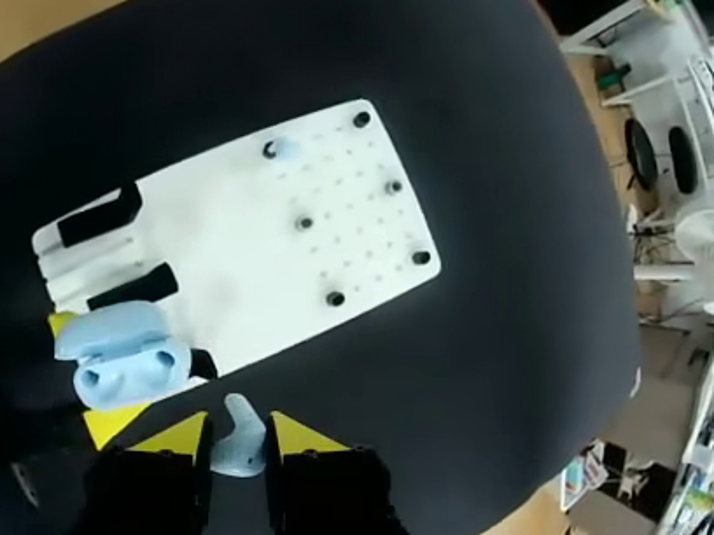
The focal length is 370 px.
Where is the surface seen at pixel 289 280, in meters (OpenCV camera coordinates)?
(-0.049, 0.010, 0.267)

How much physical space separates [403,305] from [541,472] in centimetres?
31.5

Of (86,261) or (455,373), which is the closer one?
(86,261)

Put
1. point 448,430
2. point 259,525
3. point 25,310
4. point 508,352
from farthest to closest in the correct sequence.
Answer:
point 508,352, point 448,430, point 259,525, point 25,310

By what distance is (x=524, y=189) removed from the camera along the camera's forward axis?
357 mm

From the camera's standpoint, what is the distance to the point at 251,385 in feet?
0.848

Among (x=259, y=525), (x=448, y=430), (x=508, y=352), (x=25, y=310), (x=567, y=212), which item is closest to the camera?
(x=25, y=310)

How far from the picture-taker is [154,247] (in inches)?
9.23

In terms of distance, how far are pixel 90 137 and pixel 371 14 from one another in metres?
0.285

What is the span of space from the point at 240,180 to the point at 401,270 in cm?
14.3

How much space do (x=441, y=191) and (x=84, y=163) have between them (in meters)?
0.297

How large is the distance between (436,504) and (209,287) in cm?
30.9

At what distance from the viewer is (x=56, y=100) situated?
0.209m

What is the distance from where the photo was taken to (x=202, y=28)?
25.4cm

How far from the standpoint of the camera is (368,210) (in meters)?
0.291

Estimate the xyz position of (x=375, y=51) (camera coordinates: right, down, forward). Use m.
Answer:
(0.029, -0.200, 0.306)

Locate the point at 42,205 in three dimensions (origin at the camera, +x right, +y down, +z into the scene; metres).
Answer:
(-0.235, -0.053, 0.206)

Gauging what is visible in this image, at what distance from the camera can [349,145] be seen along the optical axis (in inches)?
11.36

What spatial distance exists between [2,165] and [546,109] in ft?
1.869

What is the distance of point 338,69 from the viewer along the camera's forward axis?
293mm

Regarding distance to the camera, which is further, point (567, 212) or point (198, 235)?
point (567, 212)

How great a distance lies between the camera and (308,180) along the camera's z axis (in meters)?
0.275
